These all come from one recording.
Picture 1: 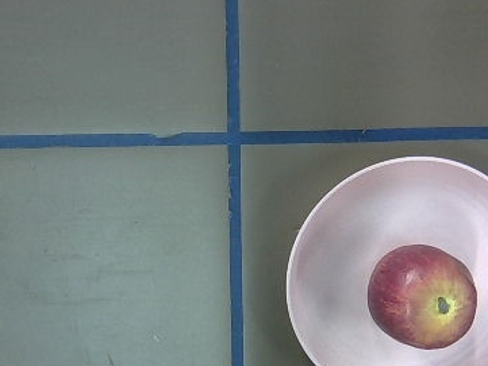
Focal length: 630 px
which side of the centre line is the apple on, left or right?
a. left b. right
b

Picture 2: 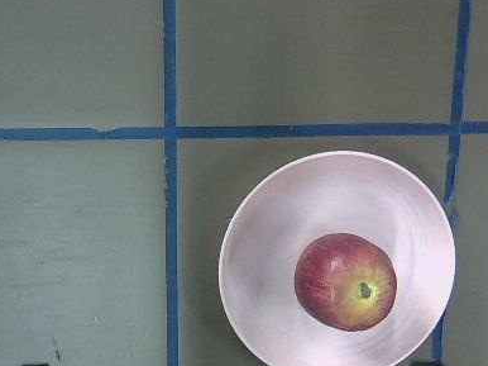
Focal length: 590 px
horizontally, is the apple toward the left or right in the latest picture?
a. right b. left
a

